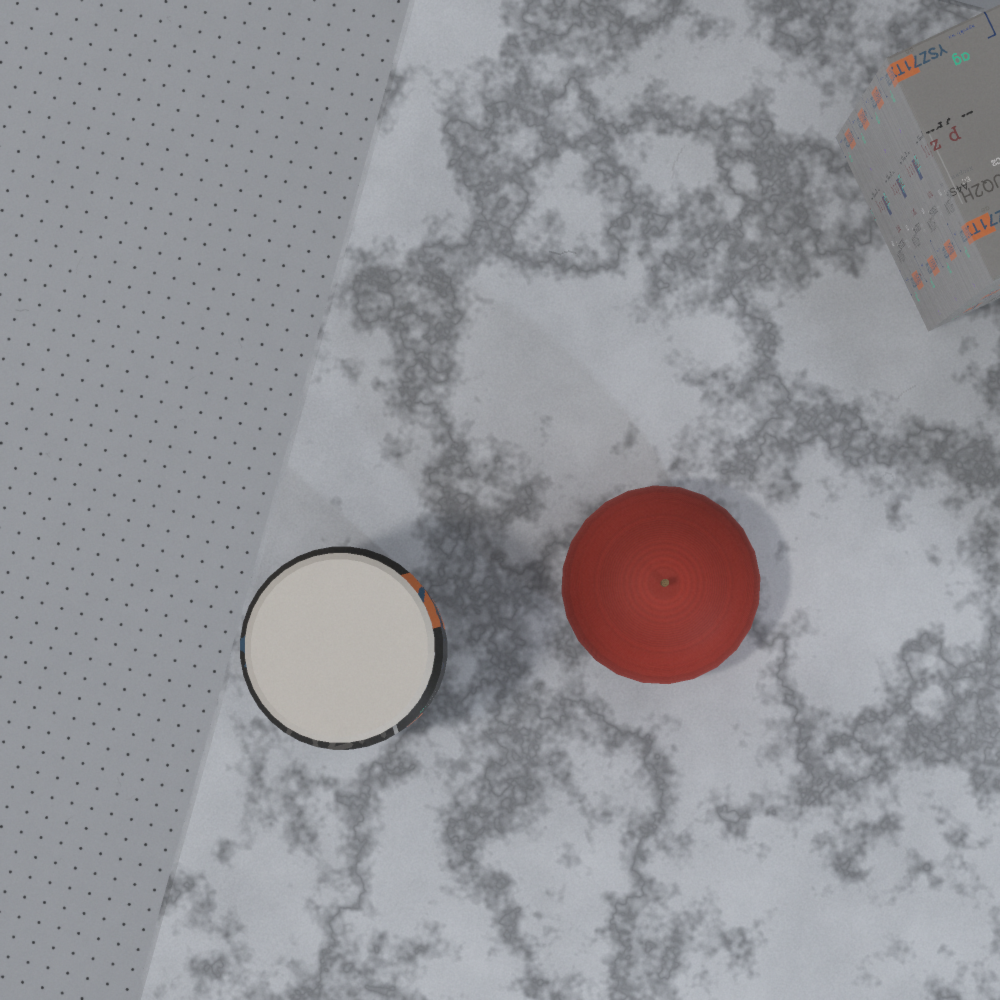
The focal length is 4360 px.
the spot at pixel (311, 309) further from lens than the jar at (342, 648) yep
In this picture, how far from the camera is the spot at pixel (342, 668) (m)? 1.4 metres
The spot at pixel (279, 662) is less than 0.7 metres from camera, true? nope
Find the distance between the spot at pixel (196, 833) and the spot at pixel (924, 130). Use m. 0.4 metres
Depth reading at the spot at pixel (196, 833) (m)? 1.5 metres
What's the z-distance of the spot at pixel (722, 656) from the camera (m)? 1.5 metres
Looking at this photo, is the spot at pixel (223, 657) or the spot at pixel (924, 130) farther from where the picture was taken? the spot at pixel (223, 657)
